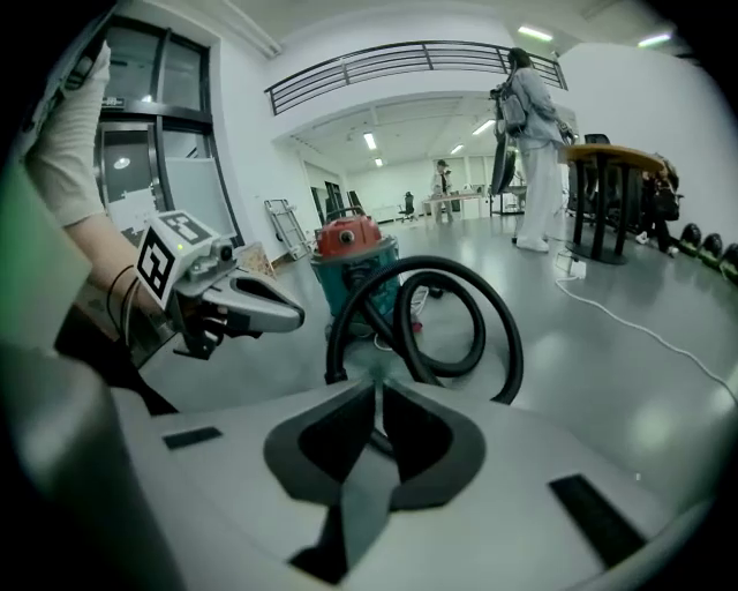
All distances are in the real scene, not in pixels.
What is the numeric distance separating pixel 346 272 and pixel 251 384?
608mm

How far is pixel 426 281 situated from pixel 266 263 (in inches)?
97.03

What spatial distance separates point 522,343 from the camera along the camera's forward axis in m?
0.468

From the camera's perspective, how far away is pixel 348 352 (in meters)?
0.625

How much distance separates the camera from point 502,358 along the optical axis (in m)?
0.449

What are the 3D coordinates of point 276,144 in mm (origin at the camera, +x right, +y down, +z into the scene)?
(-2009, -3005, 2581)

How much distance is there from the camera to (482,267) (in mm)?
1026

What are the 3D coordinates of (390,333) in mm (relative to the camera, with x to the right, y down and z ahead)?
(31, 83, 365)

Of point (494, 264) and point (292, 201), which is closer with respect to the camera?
point (494, 264)

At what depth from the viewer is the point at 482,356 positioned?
18.98 inches

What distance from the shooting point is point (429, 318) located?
71.5 centimetres

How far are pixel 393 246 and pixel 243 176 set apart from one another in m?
2.943

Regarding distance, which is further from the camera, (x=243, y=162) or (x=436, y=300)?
(x=243, y=162)

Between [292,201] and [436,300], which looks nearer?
[436,300]

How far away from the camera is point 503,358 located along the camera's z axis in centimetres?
44.8

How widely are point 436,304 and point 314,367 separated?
59.6cm

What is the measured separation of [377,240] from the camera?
0.532m
